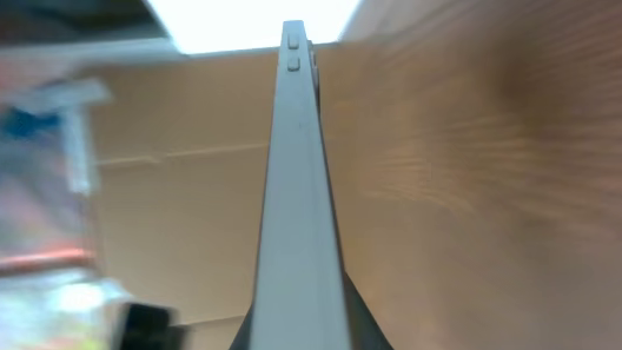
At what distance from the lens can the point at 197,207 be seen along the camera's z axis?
2.878 ft

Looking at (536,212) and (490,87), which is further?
(490,87)

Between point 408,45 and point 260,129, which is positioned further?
point 260,129

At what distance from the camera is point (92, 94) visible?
0.844 meters

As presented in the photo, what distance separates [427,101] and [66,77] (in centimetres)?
80.1

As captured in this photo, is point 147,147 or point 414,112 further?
point 147,147

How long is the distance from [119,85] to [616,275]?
91.5cm

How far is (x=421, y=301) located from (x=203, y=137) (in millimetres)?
584

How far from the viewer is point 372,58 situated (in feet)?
2.088

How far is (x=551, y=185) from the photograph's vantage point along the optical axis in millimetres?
281

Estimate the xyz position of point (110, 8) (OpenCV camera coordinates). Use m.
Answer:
(-0.463, -0.382, 0.846)

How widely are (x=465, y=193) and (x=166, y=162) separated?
0.680 m

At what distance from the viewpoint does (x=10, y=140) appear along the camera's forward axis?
819 mm

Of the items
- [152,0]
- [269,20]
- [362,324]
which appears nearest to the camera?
[362,324]

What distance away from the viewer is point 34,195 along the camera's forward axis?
2.716 ft

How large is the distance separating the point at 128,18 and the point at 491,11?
2.664 ft

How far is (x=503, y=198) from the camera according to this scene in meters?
0.339

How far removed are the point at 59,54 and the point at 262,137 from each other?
496 mm

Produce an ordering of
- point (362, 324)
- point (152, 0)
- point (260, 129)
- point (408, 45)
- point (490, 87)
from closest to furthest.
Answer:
point (362, 324), point (490, 87), point (408, 45), point (152, 0), point (260, 129)

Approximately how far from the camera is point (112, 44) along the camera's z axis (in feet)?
2.783

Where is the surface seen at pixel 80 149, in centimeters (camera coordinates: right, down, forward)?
(-52.4, -5.9, 84.2)

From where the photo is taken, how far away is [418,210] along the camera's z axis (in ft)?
1.718

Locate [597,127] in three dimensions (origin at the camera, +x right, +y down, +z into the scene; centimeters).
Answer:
(17.4, -2.9, 23.7)
